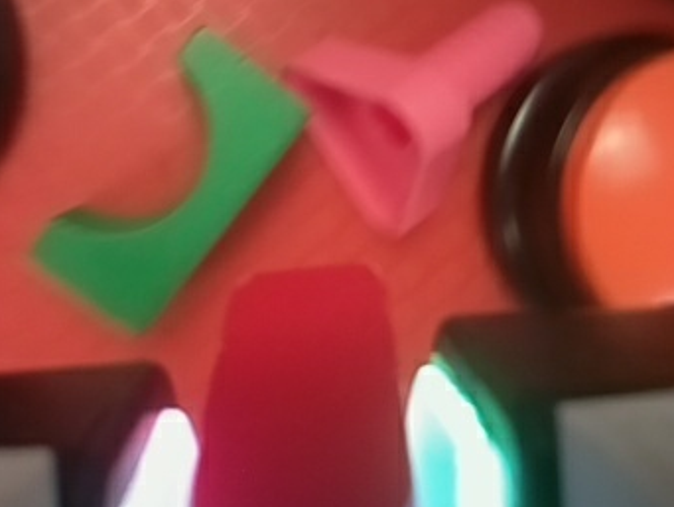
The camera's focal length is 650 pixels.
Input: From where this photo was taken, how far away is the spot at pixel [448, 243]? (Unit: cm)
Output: 17.5
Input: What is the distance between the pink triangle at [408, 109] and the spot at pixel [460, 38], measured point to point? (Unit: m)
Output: 0.041
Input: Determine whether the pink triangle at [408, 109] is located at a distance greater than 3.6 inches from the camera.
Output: Yes
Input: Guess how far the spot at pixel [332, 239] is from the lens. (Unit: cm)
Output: 17.0
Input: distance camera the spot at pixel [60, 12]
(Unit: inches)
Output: 5.8
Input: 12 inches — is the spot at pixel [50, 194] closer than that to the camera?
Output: Yes
